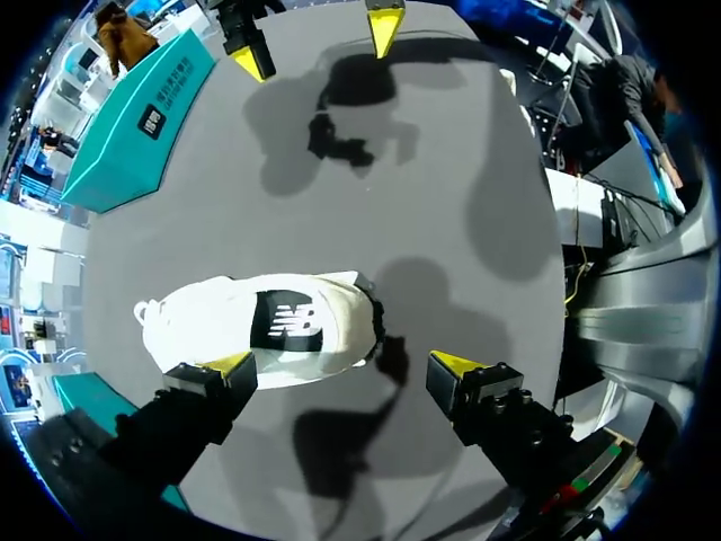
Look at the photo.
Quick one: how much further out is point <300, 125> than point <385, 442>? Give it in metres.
0.060
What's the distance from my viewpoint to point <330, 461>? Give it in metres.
0.217
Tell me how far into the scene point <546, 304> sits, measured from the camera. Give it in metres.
0.214
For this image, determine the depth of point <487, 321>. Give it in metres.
0.221
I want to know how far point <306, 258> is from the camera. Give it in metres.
0.250
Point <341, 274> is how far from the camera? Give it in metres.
0.235
